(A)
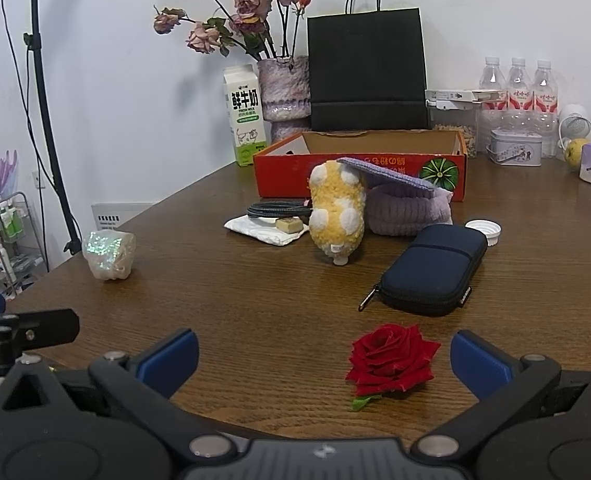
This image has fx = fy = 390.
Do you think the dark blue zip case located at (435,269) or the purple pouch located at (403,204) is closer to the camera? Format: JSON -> {"answer": "dark blue zip case"}
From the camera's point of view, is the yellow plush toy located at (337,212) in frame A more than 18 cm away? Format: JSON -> {"answer": true}
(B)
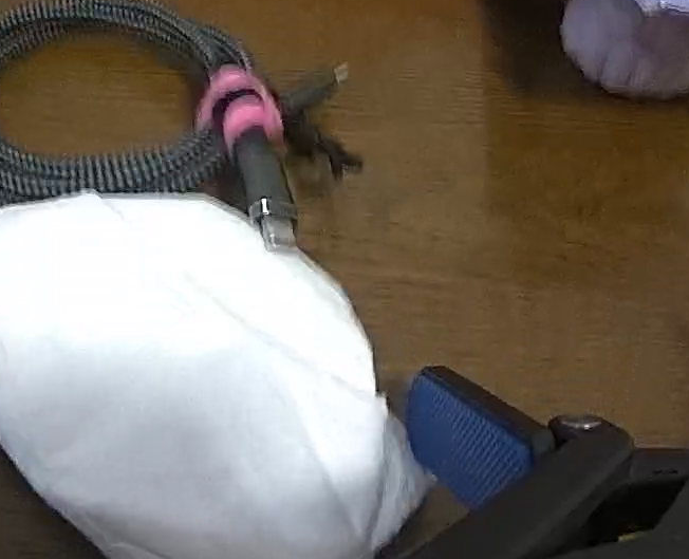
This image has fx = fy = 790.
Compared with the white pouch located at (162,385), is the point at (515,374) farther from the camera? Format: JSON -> {"answer": true}
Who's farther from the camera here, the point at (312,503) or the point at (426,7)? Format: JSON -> {"answer": "point at (426,7)"}
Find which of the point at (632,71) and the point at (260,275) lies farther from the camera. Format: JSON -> {"answer": "point at (632,71)"}
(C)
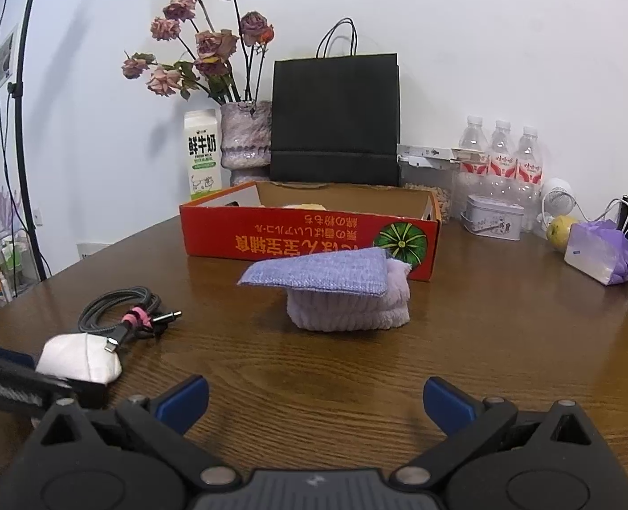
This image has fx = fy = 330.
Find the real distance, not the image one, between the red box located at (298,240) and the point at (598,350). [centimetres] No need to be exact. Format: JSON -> {"answer_cm": 35}
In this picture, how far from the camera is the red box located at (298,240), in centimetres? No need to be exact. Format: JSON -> {"answer_cm": 39}
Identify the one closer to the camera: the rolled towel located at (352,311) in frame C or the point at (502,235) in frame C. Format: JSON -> {"answer": "rolled towel located at (352,311) in frame C"}
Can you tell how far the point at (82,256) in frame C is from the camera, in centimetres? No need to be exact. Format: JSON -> {"answer_cm": 117}
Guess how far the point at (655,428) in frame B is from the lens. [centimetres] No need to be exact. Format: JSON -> {"answer_cm": 18}
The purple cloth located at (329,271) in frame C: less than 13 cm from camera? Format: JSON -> {"answer": false}
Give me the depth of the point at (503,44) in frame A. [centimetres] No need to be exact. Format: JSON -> {"answer_cm": 72}
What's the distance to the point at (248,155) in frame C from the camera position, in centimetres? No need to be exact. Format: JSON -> {"answer_cm": 68}
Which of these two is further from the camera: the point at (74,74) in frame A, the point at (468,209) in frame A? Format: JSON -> {"answer": "point at (74,74) in frame A"}
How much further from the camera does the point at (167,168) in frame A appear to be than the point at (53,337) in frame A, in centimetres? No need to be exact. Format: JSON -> {"answer_cm": 104}
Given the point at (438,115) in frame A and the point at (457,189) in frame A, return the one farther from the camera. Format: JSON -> {"answer": "point at (438,115) in frame A"}
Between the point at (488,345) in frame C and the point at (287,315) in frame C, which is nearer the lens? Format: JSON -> {"answer": "point at (488,345) in frame C"}
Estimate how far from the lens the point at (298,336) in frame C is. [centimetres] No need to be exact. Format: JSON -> {"answer_cm": 26}
